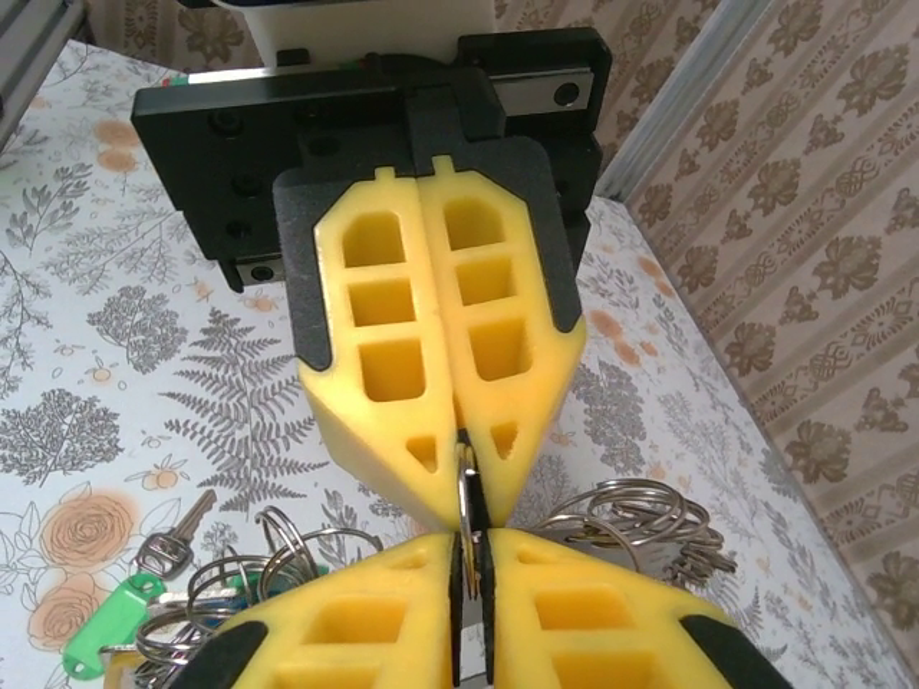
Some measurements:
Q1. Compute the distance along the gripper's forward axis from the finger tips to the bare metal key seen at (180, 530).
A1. 16.1 cm

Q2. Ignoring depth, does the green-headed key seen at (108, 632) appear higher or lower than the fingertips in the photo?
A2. lower

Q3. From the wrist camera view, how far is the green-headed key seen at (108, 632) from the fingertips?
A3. 25.2 cm

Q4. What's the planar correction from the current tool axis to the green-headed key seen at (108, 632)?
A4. 16.5 cm left / 15.8 cm down

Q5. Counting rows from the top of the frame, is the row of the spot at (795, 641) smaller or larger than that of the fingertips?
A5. larger

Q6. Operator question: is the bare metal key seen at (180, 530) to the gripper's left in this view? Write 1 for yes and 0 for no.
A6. 1

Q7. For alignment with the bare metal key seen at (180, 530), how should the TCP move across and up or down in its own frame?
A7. 15.3 cm left / 14.6 cm down

